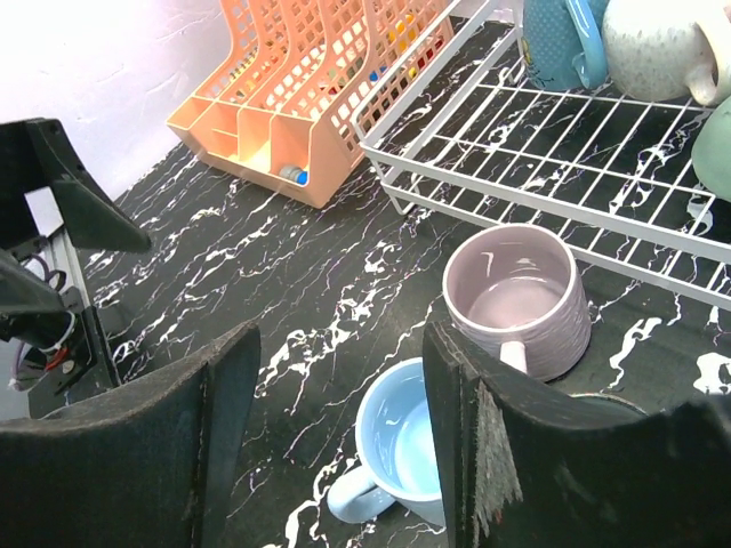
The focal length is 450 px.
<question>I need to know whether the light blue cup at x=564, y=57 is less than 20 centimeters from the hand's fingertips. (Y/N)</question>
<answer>N</answer>
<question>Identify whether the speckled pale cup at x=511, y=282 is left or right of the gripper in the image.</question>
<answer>right</answer>
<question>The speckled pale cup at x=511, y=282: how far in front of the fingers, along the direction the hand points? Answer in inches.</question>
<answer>6.4 inches</answer>
